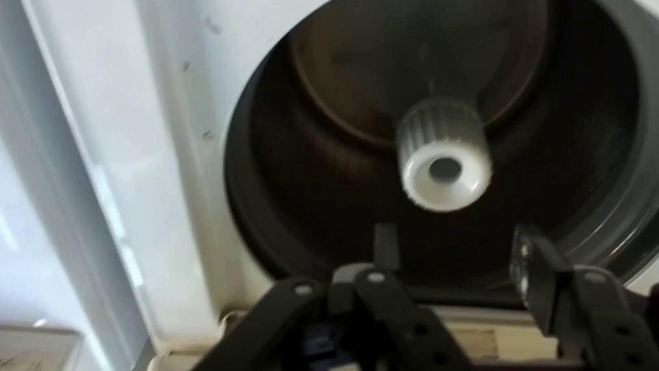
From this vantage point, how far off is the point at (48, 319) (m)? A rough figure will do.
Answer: 0.56
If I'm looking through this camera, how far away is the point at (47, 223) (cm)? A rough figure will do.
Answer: 47
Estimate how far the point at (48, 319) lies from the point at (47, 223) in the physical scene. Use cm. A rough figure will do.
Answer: 15
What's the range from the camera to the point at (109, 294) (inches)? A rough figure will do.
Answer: 22
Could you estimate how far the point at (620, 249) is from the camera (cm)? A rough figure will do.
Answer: 52
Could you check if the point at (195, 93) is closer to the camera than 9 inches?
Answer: no
